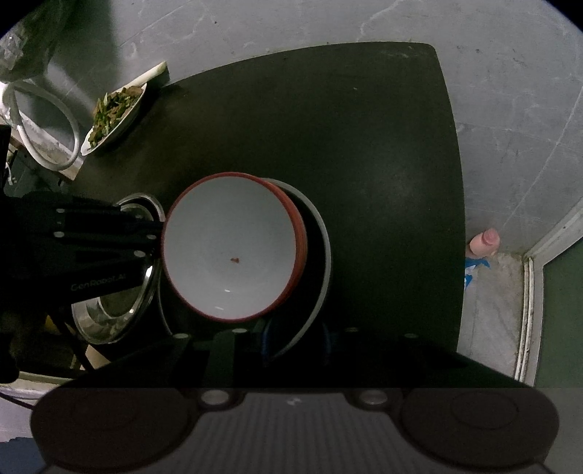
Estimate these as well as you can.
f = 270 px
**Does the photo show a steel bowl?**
yes

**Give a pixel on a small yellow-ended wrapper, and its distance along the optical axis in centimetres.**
I don't see any small yellow-ended wrapper in this image.

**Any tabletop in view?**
yes

